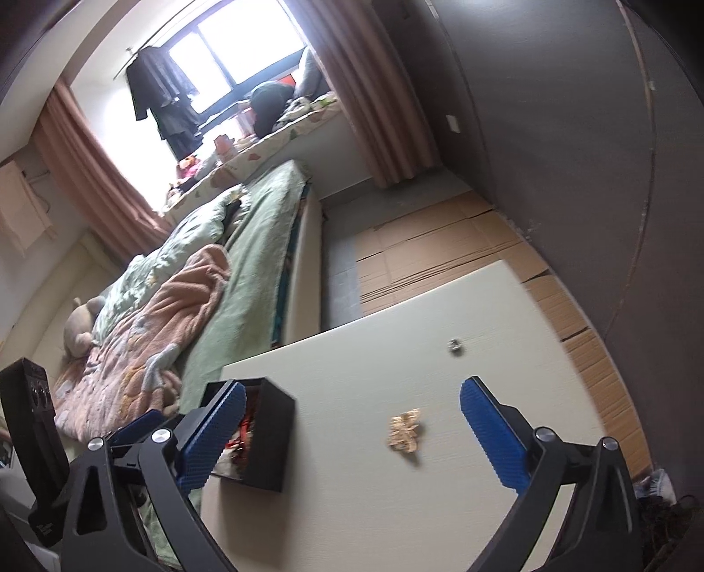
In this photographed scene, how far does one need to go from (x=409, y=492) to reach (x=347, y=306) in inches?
35.47

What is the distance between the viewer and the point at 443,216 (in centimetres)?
118.5

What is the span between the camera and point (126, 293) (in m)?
0.956

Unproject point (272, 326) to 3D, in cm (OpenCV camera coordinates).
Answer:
(-18.6, 6.0, 61.3)

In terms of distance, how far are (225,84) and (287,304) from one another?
2.533 meters

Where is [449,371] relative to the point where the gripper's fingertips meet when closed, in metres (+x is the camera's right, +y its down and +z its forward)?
(0.094, 0.032, 0.116)

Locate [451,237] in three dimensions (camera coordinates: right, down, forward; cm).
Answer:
(42.1, -26.6, 106.7)

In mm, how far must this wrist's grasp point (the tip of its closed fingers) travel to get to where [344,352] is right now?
194

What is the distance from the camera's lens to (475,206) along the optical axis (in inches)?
44.68

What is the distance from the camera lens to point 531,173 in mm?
618

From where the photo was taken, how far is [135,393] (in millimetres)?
362

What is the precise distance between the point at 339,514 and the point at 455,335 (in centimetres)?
21.3

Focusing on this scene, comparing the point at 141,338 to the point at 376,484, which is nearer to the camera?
the point at 376,484

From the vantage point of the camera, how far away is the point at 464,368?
23.8cm

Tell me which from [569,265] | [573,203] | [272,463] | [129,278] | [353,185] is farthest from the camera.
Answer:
[353,185]

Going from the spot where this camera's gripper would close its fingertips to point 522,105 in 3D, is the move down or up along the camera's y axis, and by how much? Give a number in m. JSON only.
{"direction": "up", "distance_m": 0.561}

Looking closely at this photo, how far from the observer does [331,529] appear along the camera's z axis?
18.1cm

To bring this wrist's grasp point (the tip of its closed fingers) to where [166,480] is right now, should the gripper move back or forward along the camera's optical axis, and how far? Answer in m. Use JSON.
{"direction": "back", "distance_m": 0.084}

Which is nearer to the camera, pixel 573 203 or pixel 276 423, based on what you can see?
pixel 276 423

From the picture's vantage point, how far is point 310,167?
5.146 feet

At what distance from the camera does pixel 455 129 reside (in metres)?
1.026

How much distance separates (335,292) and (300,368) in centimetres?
83.7

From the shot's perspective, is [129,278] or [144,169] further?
[144,169]

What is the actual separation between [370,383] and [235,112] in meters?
1.872

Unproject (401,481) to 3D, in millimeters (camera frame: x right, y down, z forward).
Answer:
(43, 156, 194)

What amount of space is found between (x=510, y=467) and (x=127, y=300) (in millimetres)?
1386

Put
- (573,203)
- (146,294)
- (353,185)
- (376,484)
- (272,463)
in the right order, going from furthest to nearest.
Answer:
(353,185)
(146,294)
(573,203)
(272,463)
(376,484)
